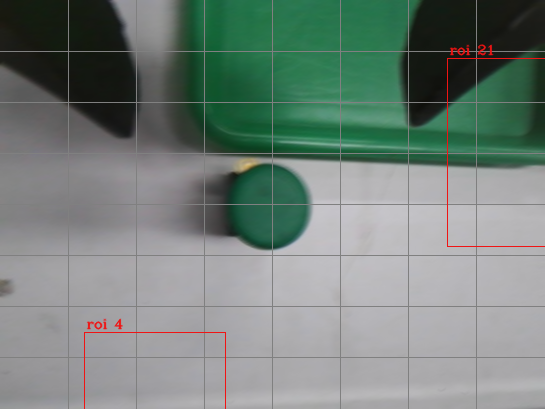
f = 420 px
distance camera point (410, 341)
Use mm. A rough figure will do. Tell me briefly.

291 mm.

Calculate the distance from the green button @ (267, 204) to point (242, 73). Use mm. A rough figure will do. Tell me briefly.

~110 mm

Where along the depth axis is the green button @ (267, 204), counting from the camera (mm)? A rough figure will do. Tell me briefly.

Somewhere near 190 mm.

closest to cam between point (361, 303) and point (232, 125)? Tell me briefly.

It looks like point (232, 125) is nearer.

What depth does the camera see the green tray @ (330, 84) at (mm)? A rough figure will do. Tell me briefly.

Roughly 269 mm from the viewpoint.

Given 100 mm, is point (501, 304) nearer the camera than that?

No

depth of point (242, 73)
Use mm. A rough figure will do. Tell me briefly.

The depth is 261 mm.

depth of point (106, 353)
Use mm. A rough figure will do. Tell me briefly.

It's 256 mm away.

